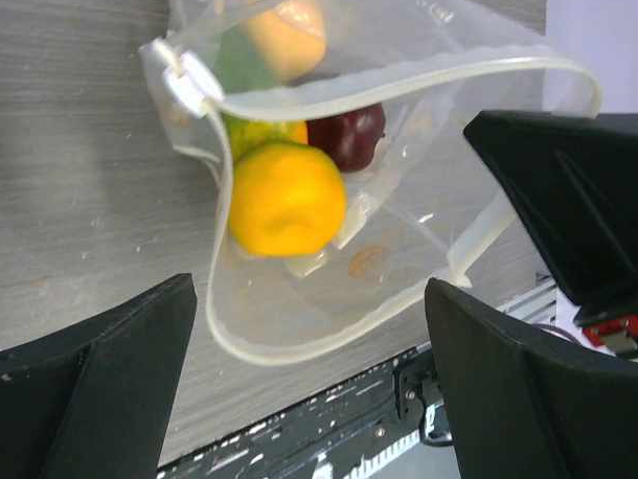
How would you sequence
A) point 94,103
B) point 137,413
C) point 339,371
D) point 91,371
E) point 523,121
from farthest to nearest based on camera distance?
point 339,371 → point 94,103 → point 523,121 → point 137,413 → point 91,371

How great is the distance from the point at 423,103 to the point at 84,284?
37.2 centimetres

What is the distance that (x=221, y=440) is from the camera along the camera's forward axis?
34.8 cm

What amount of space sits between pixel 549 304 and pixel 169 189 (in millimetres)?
677

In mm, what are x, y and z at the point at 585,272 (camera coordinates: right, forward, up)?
(96, 148, -12)

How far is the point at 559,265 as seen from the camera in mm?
151

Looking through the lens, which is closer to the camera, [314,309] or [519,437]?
[519,437]

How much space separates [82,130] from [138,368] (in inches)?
8.56

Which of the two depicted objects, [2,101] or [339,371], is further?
[339,371]

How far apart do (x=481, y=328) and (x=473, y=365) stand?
0.011 metres

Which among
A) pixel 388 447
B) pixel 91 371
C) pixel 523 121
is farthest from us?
pixel 388 447

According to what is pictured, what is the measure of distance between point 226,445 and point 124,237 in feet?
0.653

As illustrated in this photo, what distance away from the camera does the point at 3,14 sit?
0.229 meters

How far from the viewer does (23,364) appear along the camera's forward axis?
0.067 meters

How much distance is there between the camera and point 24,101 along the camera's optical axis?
239mm

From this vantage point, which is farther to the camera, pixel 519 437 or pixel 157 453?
pixel 157 453

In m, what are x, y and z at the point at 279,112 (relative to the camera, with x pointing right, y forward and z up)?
(-0.012, 0.125, 0.039)

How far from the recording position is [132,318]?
0.325 ft

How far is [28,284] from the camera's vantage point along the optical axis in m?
0.251

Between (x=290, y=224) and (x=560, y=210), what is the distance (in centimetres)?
13.5

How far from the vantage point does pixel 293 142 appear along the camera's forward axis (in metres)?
0.244

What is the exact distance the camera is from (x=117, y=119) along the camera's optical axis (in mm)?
271

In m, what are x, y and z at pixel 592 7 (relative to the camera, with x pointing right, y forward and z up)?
(0.396, 0.590, 0.336)
